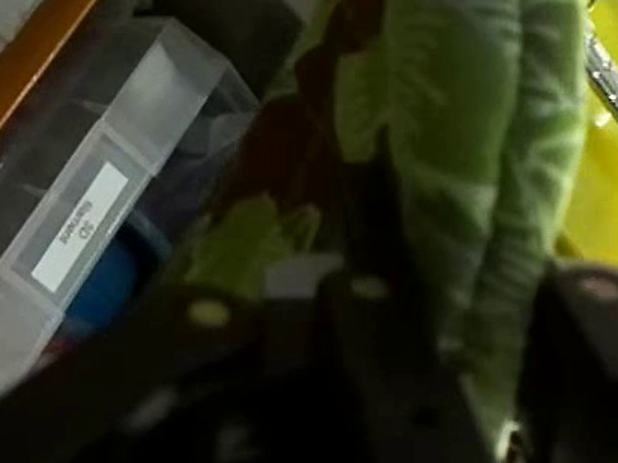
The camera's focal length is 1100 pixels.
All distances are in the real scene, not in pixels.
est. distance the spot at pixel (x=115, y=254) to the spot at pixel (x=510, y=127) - 575 mm.
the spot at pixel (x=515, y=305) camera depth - 135 mm.
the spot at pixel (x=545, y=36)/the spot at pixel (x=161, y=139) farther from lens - The spot at pixel (x=161, y=139).
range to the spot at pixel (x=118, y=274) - 696 mm.
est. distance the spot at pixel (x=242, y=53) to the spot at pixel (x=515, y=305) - 541 mm.
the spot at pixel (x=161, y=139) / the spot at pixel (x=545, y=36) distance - 525 mm.
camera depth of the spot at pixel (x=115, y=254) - 687 mm.
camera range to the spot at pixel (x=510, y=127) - 131 mm.
